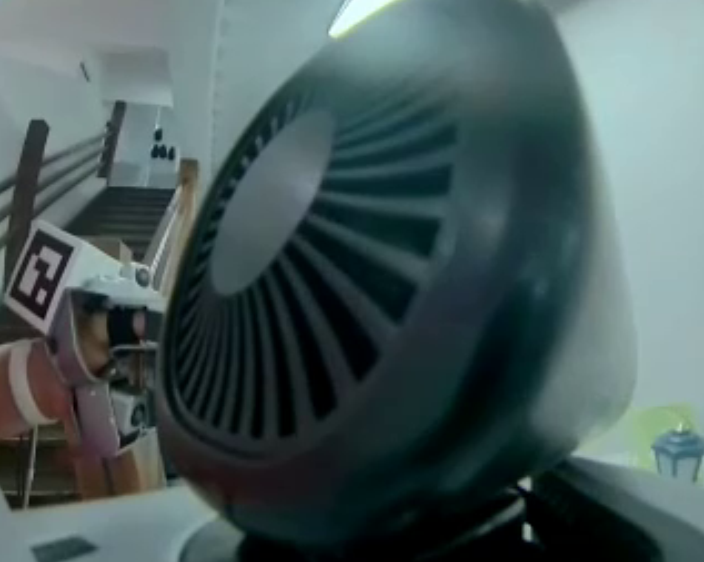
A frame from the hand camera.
camera-to-pixel <669, 201> distance: 613 mm.
camera-to-pixel <669, 156> distance: 606 mm.
pixel <702, 338> z distance from camera: 523 mm.
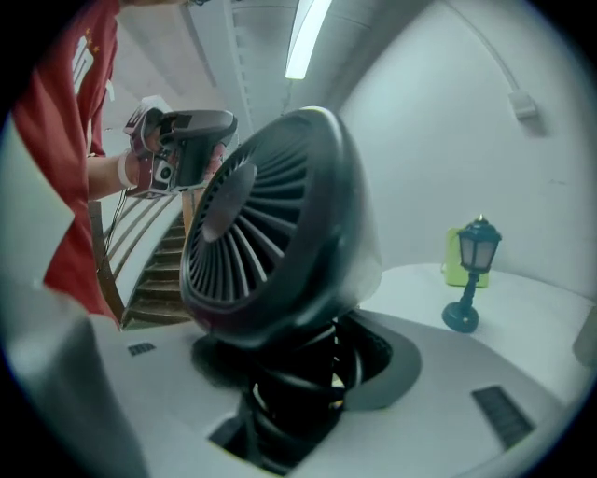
camera-to-pixel <392, 168> distance: 808 mm.
camera-to-pixel <415, 150> distance: 598 mm.
pixel <390, 149> z distance from camera: 788 mm.
